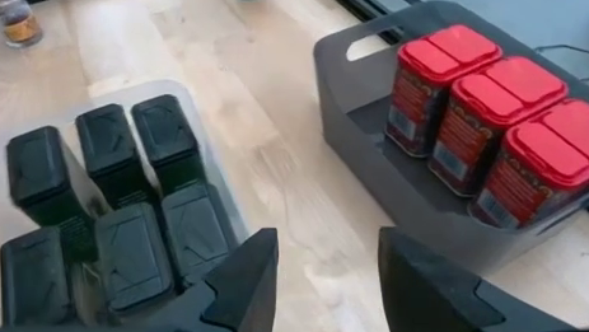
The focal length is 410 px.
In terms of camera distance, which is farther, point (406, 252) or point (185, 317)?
point (406, 252)

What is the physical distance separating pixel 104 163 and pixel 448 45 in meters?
0.246

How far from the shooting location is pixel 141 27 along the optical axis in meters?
0.487

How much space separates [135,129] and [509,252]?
9.45 inches

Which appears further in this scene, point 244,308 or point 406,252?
point 406,252

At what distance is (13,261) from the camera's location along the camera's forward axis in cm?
19.8

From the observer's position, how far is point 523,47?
301 mm

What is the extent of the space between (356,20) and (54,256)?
1.311 feet

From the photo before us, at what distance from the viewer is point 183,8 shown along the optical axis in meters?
0.510

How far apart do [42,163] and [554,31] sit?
232.2cm

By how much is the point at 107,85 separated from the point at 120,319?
30.1 centimetres

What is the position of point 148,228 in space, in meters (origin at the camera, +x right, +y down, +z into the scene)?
(-0.075, 0.032, 0.208)

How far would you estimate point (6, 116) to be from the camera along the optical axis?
39.4 cm

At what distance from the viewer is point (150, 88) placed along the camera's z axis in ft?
1.358

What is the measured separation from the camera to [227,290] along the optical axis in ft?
0.226

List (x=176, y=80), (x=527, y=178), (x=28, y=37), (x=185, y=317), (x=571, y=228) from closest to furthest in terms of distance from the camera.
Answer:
(x=185, y=317) → (x=527, y=178) → (x=571, y=228) → (x=176, y=80) → (x=28, y=37)

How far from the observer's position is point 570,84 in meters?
0.275

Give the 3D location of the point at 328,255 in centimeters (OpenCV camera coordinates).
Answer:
(2.4, 6.3, 29.1)

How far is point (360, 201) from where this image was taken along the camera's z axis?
318mm

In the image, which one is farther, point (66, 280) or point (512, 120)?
point (512, 120)

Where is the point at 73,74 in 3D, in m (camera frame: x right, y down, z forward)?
(-0.236, -0.097, 0.432)

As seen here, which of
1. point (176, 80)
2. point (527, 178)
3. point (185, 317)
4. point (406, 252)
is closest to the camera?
point (185, 317)

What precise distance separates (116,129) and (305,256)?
15.2 cm
